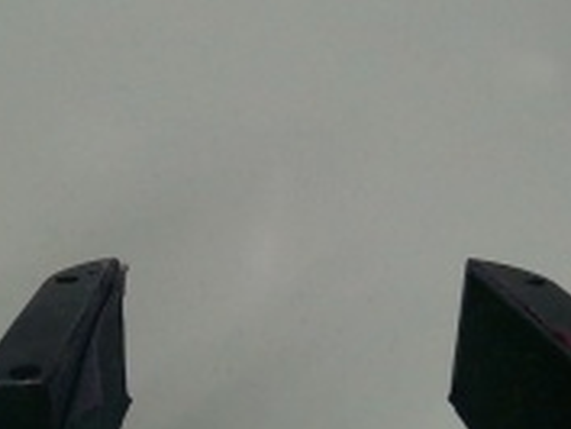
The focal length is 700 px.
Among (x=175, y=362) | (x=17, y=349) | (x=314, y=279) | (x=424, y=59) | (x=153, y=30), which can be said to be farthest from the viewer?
(x=424, y=59)

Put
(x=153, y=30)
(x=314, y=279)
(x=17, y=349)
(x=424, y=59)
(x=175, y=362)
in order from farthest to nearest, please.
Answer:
1. (x=424, y=59)
2. (x=153, y=30)
3. (x=314, y=279)
4. (x=175, y=362)
5. (x=17, y=349)

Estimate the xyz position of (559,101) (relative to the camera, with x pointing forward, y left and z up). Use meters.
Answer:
(0.261, -0.096, 0.039)

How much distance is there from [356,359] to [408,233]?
0.149ft

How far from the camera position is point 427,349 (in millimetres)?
198

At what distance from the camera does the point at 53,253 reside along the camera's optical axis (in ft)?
0.60

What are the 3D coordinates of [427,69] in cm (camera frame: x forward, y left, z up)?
(25.2, -4.8, 4.9)

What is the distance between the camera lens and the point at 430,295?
20.8 cm

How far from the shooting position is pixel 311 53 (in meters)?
0.24

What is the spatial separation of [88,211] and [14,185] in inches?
0.85

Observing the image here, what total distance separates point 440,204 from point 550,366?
0.479 ft

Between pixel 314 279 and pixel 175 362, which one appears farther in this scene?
pixel 314 279

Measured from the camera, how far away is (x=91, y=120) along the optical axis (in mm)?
207

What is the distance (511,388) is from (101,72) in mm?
166

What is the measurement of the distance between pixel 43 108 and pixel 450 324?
5.28 inches

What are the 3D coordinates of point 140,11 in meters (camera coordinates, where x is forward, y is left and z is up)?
(0.232, 0.048, 0.066)

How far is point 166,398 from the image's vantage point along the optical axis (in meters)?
0.17

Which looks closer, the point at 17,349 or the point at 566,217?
the point at 17,349

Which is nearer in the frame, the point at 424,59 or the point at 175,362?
the point at 175,362

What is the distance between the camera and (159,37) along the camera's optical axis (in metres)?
0.23

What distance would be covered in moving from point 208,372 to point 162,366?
0.47 inches

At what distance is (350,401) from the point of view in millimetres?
185

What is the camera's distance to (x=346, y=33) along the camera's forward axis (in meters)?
0.25
